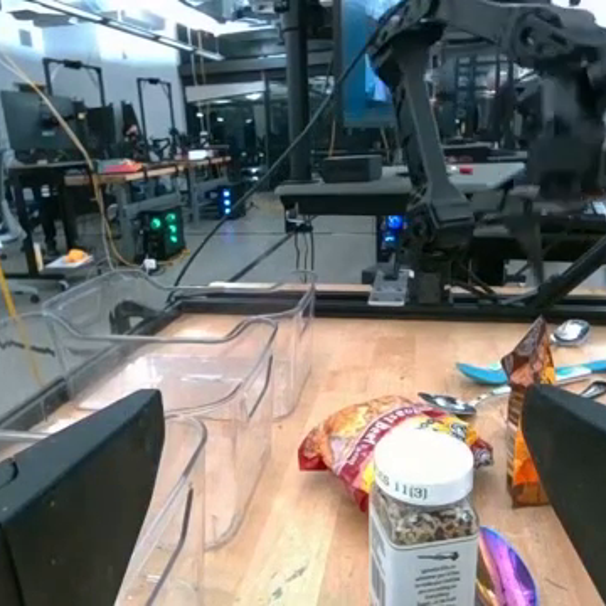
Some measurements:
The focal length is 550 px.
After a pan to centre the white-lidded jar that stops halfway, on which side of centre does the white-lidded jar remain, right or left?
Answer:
Right
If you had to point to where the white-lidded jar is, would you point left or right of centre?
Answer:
Right
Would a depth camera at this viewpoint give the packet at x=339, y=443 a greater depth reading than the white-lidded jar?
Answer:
Yes
